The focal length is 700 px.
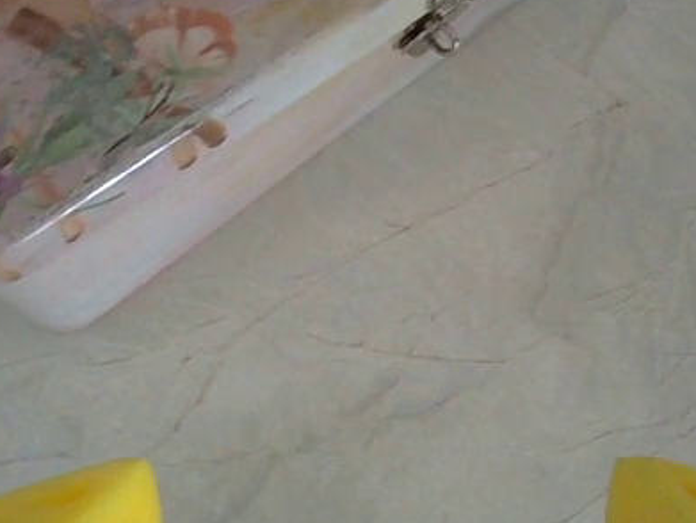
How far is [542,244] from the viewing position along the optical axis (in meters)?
0.226

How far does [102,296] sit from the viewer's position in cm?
17.9

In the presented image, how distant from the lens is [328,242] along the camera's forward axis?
0.213m

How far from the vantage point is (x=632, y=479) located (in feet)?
0.283

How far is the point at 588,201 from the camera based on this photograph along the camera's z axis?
0.766 feet

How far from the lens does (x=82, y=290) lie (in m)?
0.165

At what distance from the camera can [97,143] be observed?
4.80 inches

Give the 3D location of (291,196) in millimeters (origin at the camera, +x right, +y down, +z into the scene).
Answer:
(-17, -20, 214)

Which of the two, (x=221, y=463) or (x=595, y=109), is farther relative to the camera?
(x=595, y=109)

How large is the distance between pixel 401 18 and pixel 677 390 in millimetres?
152

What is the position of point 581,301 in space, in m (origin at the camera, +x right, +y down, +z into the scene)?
(0.076, 0.013, 0.224)

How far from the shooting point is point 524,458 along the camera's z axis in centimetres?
20.8

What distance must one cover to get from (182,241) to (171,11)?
0.243ft

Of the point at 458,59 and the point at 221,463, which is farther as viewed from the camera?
the point at 458,59

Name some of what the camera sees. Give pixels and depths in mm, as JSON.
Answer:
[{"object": "pink tin", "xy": [88, 36], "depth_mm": 126}, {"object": "table", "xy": [673, 249], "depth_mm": 235}]

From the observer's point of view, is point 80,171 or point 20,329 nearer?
point 80,171

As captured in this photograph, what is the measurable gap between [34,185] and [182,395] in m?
0.090

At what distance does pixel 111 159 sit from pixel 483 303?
13.0cm
